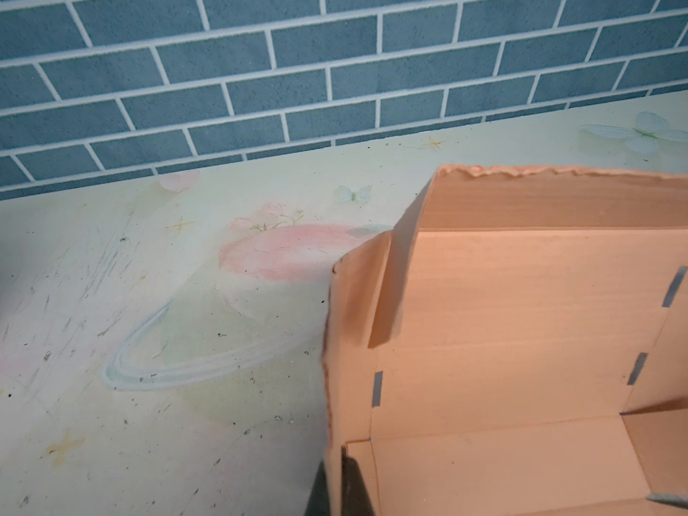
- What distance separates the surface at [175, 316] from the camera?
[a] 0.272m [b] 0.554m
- a
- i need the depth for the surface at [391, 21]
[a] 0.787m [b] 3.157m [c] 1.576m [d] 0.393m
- d
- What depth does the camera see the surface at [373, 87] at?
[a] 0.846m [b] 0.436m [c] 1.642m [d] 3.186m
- b
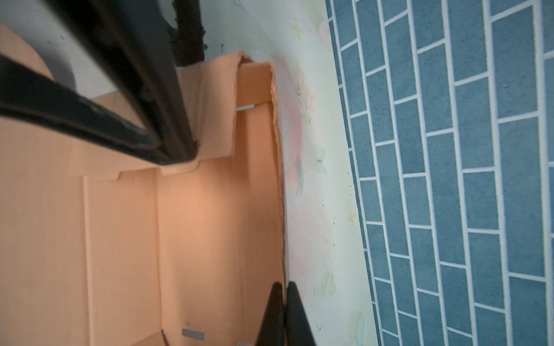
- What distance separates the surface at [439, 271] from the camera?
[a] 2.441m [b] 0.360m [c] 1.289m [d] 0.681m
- b
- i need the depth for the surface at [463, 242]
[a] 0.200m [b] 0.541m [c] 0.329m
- c
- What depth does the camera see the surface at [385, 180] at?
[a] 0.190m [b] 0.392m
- b
